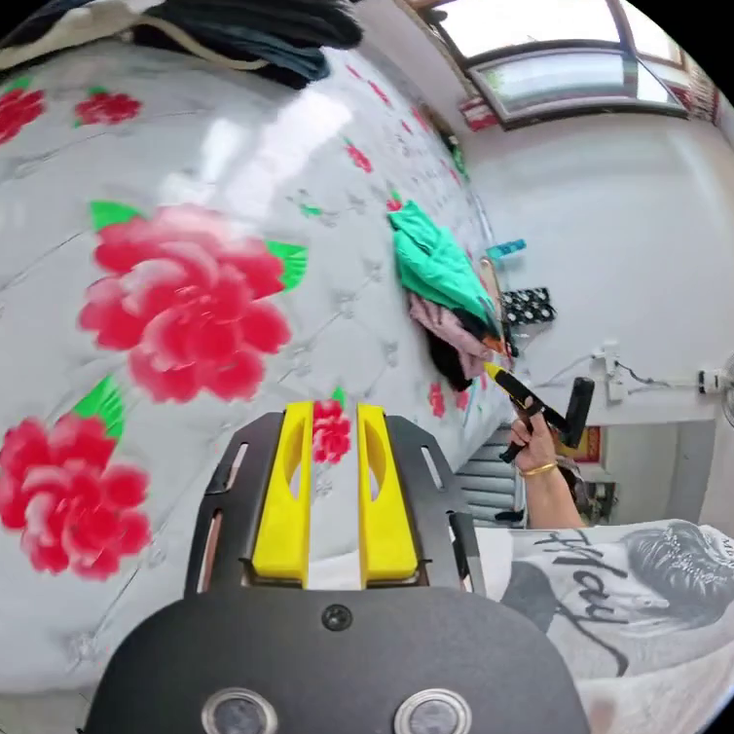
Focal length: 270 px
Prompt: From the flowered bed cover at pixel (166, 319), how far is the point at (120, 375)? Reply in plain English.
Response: approx 5.8 cm

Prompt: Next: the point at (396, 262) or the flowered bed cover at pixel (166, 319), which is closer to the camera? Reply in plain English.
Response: The flowered bed cover at pixel (166, 319) is nearer the lens.

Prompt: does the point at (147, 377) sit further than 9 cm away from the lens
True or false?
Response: true

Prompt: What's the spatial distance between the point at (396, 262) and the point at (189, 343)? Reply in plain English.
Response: Roughly 42.6 cm in a straight line.

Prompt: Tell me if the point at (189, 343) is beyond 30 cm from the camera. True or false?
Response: false

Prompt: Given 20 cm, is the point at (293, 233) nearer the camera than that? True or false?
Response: false

